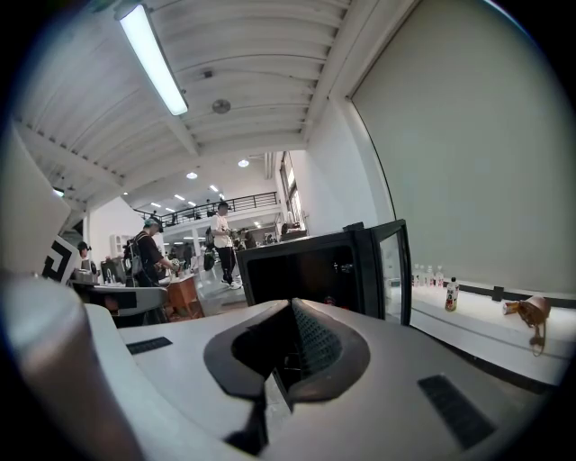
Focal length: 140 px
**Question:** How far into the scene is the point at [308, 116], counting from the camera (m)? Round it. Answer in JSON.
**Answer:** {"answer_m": 2.07}

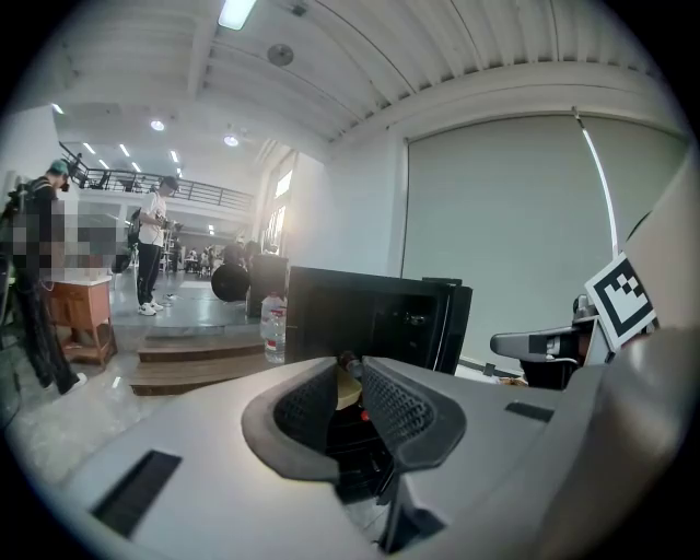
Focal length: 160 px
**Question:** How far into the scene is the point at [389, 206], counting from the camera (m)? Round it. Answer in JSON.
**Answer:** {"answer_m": 1.60}

